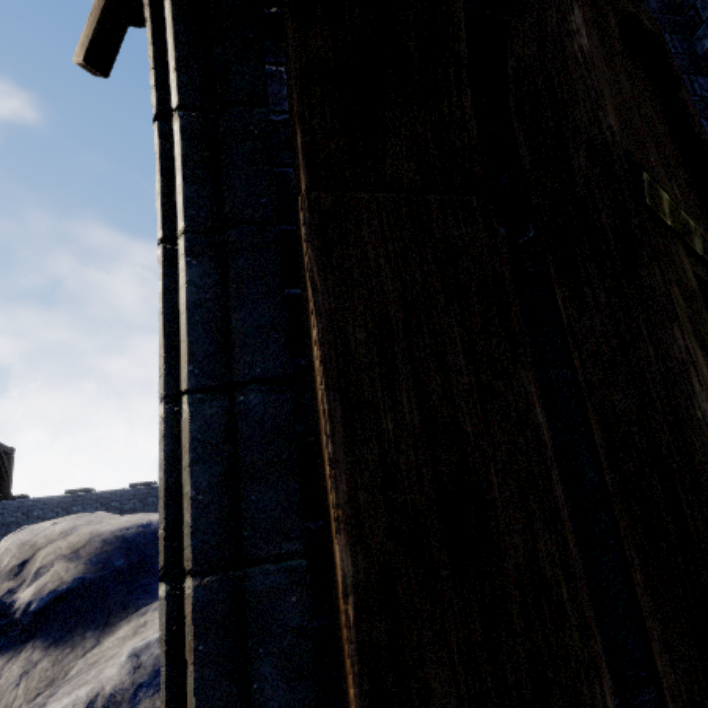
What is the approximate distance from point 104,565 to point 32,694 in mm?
1046

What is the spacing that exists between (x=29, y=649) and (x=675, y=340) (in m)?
4.04

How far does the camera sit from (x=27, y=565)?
12.8 feet

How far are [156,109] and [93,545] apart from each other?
12.5 feet

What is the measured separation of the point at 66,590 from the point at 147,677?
1.36 metres

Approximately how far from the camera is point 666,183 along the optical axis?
1561mm

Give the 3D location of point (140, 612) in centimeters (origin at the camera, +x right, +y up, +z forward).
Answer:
(-147, -182, 348)

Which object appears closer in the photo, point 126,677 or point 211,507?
point 211,507

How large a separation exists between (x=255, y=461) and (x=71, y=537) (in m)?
3.97

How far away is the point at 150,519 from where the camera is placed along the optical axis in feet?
14.8

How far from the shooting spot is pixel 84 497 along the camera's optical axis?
2266cm

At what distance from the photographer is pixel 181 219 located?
1.24 meters

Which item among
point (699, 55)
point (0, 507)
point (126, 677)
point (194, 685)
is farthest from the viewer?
point (0, 507)

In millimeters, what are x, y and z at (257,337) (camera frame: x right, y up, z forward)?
(-205, 28, 1111)

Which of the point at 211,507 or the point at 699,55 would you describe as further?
the point at 699,55

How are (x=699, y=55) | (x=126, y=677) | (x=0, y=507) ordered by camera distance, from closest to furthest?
(x=126, y=677), (x=699, y=55), (x=0, y=507)

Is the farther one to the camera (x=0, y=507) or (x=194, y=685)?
(x=0, y=507)

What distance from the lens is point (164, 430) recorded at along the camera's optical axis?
3.55 feet

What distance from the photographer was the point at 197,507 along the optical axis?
3.24 ft

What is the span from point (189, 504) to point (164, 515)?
7 cm

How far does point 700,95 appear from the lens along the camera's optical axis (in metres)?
3.27

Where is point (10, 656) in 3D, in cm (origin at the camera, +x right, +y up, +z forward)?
(-217, -194, 323)

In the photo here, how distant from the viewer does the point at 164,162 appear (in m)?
1.32
